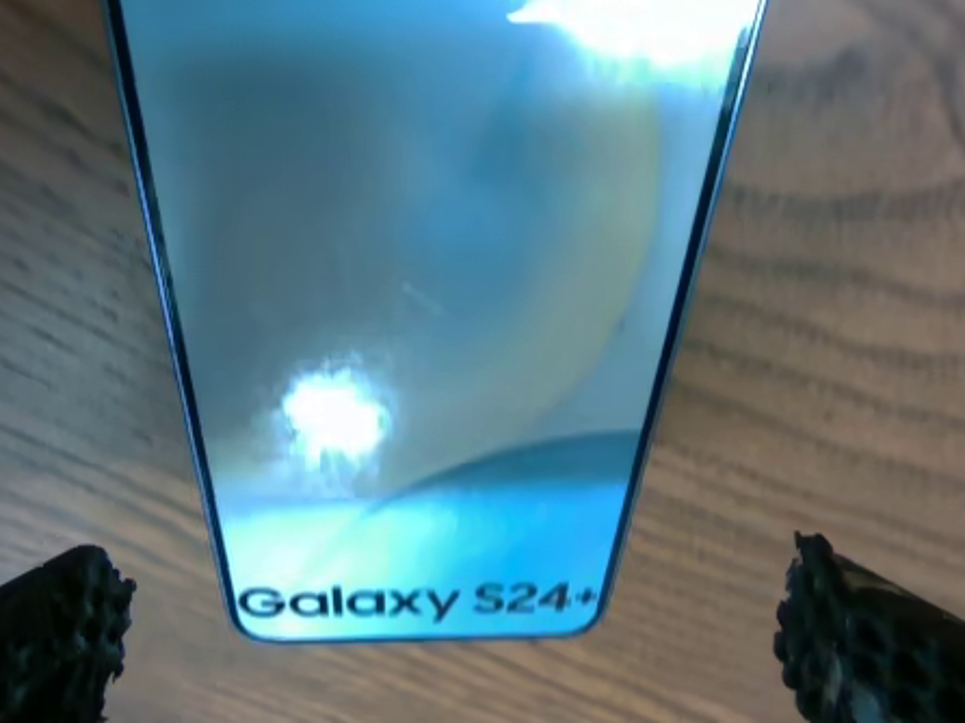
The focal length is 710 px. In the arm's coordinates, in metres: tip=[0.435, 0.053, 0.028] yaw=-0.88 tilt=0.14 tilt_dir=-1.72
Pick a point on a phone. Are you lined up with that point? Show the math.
Phone: pixel (431, 115)
Where the gripper would land: (442, 465)
Gap right in the image ≈ -0.001 m
Gap up in the image ≈ 0.057 m
Image right, in the arm's axes = (cos(yaw), sin(yaw)) = (cos(-0.88), sin(-0.88)) = (0.637, -0.771)
Image up, in the arm's axes = (-sin(yaw), cos(yaw)) = (0.771, 0.637)
Move = gap right × image right + gap up × image up = -0.001 × (0.637, -0.771) + 0.057 × (0.771, 0.637) = (0.043, 0.037) m
Goal = tip + move = (0.435, 0.053) + (0.043, 0.037) = (0.478, 0.090) m
Distance to move = √(0.043² + 0.037²) = 0.057 m
Lined up (within 0.02 m)? 0.057 ≥ 0.02, so no
